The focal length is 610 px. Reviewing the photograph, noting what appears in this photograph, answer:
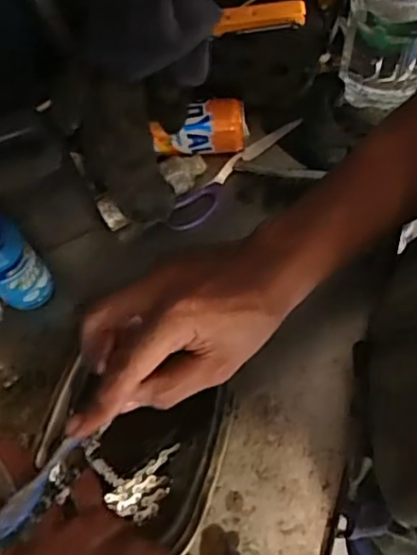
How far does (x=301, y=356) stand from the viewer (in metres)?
0.596

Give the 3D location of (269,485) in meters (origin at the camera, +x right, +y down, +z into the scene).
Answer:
(0.056, 0.178, 0.558)

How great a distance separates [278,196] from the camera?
2.073 ft

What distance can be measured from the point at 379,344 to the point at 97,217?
0.307 m

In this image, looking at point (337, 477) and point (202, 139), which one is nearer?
point (337, 477)

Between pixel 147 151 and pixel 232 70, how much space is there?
0.411 ft

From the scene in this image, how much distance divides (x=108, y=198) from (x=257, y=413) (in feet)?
0.815

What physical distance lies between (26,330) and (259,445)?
9.66 inches

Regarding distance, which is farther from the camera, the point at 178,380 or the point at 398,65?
the point at 398,65

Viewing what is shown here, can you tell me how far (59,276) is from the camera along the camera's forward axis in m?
0.629

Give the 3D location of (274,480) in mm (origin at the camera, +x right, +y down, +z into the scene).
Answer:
(60, 174, 560)

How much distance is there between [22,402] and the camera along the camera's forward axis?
608 mm

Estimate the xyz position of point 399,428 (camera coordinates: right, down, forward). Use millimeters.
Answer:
(130, 100, 416)

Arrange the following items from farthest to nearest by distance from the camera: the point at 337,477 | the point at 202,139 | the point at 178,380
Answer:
the point at 202,139 → the point at 337,477 → the point at 178,380

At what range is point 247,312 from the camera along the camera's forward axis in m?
0.371

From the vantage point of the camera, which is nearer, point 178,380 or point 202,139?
point 178,380

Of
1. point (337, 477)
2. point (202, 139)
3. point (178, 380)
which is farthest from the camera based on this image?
point (202, 139)

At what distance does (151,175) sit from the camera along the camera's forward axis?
0.603 metres

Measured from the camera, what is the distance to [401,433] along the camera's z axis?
0.413 metres

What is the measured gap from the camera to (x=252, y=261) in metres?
0.396

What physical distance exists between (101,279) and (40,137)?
197 mm

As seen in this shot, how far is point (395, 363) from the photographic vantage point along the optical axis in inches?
16.73

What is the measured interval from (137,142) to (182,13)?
133mm
